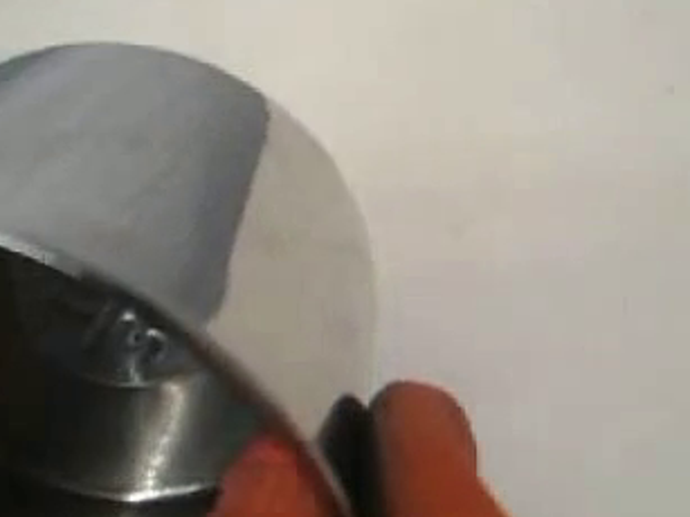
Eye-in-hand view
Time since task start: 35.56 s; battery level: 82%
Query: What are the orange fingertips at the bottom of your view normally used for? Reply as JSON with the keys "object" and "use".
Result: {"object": "gripper fingertips", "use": "grasping and holding things"}
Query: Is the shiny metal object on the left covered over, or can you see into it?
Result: It is uncovered, and its dark, shiny inside can be seen.
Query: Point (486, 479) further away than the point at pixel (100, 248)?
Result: Yes.
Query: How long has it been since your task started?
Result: 35.56 s
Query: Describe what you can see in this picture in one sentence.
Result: Orange gripper fingertips are at the rim of a shiny, rounded metal object with a dark, reflective inside, against a plain pale background.
